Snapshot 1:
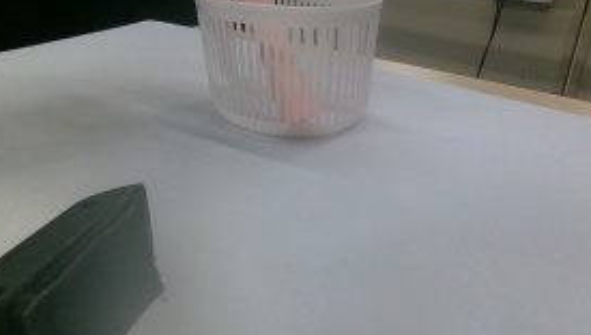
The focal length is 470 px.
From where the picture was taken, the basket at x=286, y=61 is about 31 cm away.
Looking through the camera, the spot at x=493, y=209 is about 26 cm away.
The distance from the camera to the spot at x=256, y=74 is 32 cm.
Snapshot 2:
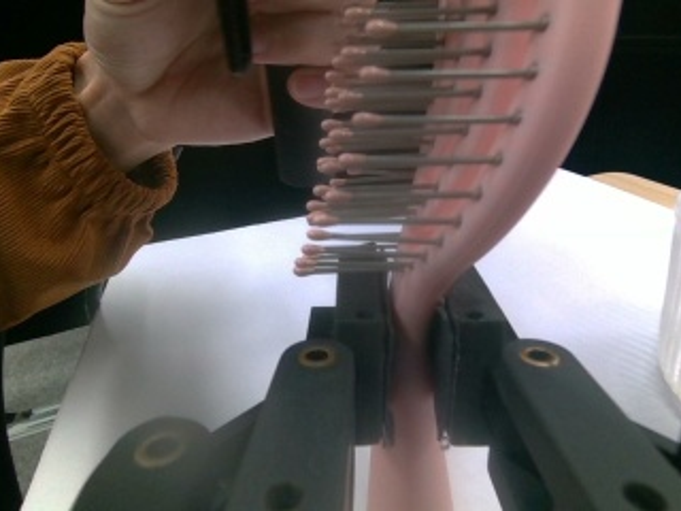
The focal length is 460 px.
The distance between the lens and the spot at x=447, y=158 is 7 cm.
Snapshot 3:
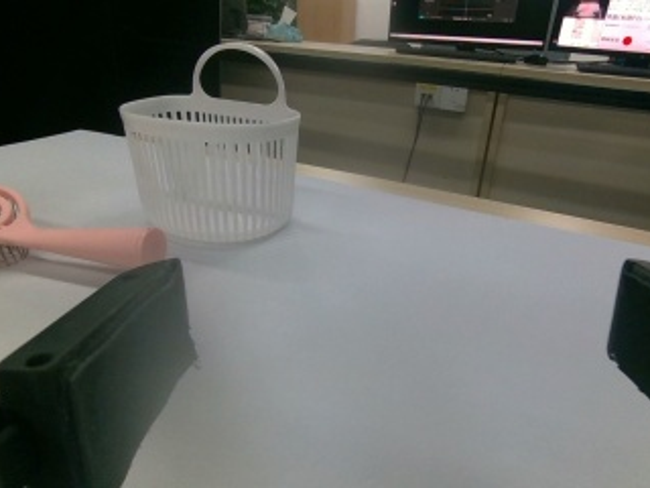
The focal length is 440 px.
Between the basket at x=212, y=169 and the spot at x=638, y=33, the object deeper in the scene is the spot at x=638, y=33.
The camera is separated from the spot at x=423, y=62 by 136 cm.
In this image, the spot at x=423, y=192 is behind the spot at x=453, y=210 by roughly 12 cm.
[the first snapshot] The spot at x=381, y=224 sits 25 cm from the camera.
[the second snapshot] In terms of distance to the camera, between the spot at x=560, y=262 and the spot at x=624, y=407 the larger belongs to the spot at x=560, y=262.
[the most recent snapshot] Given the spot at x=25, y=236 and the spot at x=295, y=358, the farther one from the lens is the spot at x=25, y=236.
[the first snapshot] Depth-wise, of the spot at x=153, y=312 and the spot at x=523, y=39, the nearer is the spot at x=153, y=312.
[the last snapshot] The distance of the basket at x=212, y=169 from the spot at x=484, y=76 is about 126 cm.
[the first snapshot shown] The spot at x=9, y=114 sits 40 cm from the camera.
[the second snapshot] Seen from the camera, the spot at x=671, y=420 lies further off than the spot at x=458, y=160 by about 14 cm.
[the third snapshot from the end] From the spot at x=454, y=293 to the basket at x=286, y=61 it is 18 cm.
